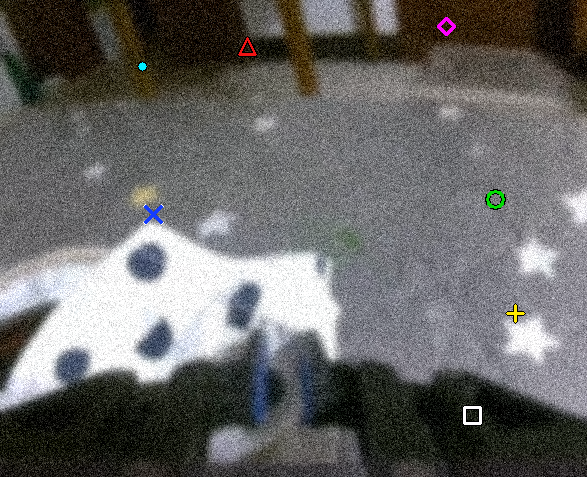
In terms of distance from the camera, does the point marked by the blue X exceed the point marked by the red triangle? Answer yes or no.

No.

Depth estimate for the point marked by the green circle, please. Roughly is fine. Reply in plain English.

Measured from the camera, the point marked by the green circle is 224 millimeters away.

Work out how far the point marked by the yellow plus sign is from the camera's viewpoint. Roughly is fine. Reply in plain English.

In this image, the depth of the point marked by the yellow plus sign is roughly 173 millimeters.

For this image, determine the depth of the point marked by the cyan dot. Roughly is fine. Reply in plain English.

The scene depth at the point marked by the cyan dot is 1631 millimeters.

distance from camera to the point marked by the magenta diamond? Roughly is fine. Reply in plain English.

The point marked by the magenta diamond is at a depth of 1902 millimeters.

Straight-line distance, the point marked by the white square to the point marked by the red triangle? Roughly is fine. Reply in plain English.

The point marked by the white square and the point marked by the red triangle sit about 2425 millimeters from each other.

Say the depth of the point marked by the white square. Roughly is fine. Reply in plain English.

The distance from the camera to the point marked by the white square is 71 millimeters.

